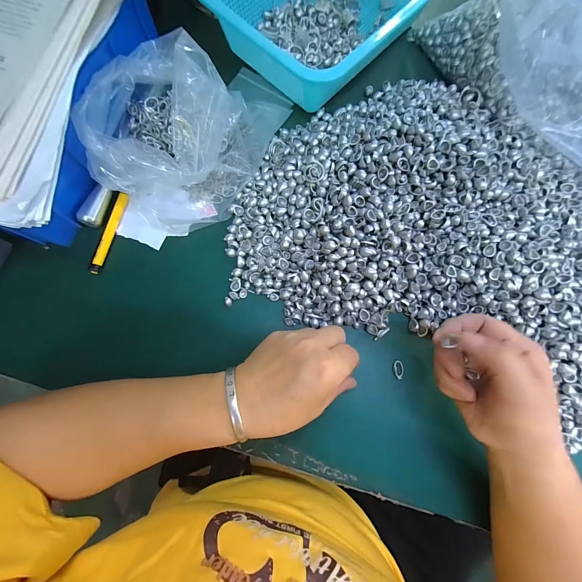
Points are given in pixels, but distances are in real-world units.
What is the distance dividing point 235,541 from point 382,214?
0.289m

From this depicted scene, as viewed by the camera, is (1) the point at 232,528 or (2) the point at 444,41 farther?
(2) the point at 444,41

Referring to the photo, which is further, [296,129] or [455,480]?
[296,129]

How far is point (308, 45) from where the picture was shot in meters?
0.344

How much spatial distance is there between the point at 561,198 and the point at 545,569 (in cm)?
31.8

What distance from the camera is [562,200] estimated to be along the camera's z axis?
0.279 metres

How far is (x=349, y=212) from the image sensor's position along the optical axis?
0.903 feet

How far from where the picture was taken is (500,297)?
0.268 metres

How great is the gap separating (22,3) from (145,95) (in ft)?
0.326

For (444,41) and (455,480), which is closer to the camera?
(455,480)

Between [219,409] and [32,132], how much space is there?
0.803ft

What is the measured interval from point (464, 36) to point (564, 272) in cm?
28.4

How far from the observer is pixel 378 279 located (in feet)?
0.909

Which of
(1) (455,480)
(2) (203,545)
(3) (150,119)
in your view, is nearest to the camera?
(2) (203,545)

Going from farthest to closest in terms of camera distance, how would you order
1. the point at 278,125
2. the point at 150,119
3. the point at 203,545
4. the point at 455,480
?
the point at 278,125 > the point at 150,119 > the point at 455,480 > the point at 203,545

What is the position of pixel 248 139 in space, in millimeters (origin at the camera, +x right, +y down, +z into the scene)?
(-49, -175, 319)

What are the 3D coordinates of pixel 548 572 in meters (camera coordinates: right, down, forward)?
(0.183, 0.200, 0.197)

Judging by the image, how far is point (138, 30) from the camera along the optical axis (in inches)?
11.31

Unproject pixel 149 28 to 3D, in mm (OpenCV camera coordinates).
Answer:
(-154, -285, 301)

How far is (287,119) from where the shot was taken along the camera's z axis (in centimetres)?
32.7

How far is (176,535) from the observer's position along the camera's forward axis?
18.2 cm

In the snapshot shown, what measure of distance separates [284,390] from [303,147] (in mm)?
249

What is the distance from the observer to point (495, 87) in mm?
304
